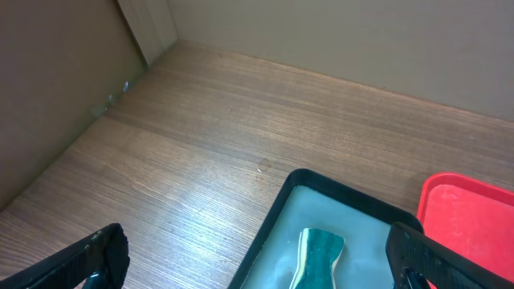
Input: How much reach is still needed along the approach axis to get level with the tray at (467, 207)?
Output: 22.9 cm
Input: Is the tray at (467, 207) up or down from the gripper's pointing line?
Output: Down
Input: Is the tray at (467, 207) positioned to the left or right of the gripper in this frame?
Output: Right
